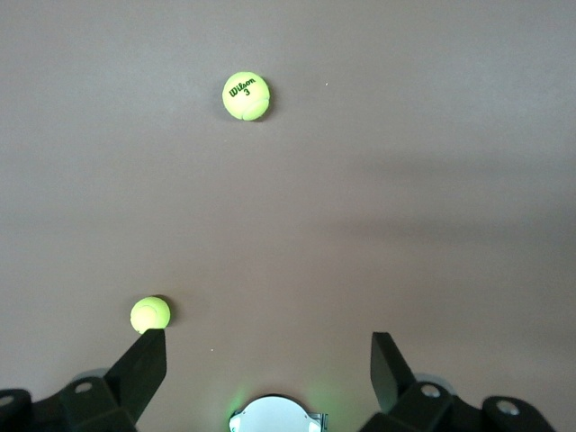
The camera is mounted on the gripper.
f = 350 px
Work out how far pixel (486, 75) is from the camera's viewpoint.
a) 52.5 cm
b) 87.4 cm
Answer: a)
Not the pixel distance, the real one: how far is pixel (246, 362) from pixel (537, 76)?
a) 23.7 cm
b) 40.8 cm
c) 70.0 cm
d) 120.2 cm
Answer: c)
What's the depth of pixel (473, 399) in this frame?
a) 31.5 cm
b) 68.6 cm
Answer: b)
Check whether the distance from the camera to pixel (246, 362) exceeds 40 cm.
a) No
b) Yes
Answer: b)
